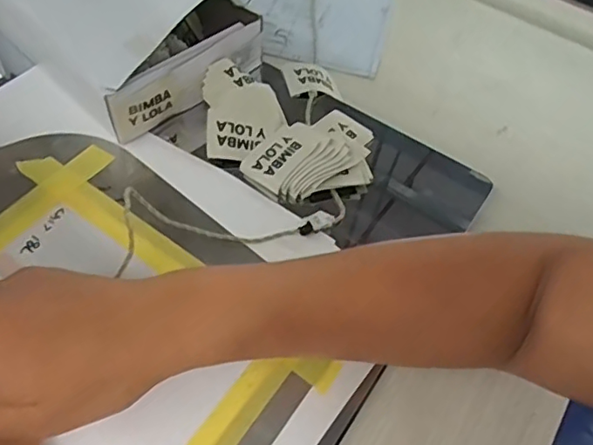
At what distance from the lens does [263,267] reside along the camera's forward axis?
12.32 inches

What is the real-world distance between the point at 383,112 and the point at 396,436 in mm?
288

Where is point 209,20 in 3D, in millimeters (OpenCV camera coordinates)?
(-82, -191, 539)

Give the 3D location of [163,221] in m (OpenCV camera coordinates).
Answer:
(-0.097, -0.001, 0.413)

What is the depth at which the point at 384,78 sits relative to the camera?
1.812ft

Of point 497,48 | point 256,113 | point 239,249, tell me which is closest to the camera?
point 239,249

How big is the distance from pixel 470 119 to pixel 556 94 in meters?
0.143

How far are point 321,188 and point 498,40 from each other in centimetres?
30.7

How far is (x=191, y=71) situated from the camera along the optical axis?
46.3cm

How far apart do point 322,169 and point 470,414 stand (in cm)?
20.3

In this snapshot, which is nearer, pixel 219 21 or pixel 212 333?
pixel 212 333

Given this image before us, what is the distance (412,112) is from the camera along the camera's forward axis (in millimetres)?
517

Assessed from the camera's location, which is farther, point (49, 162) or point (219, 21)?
point (219, 21)

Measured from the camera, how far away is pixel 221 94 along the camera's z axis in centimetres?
46.9

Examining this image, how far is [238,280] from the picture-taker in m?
0.301

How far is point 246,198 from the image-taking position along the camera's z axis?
1.428ft

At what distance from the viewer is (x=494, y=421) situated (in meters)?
0.370

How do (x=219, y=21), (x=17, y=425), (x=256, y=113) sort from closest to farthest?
(x=17, y=425), (x=256, y=113), (x=219, y=21)

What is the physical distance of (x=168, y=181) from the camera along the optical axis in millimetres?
441

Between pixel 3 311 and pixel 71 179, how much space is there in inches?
7.16

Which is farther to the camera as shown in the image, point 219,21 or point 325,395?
point 219,21

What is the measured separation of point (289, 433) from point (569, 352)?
0.165 metres

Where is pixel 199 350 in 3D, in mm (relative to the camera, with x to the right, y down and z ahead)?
(-48, 63, 279)
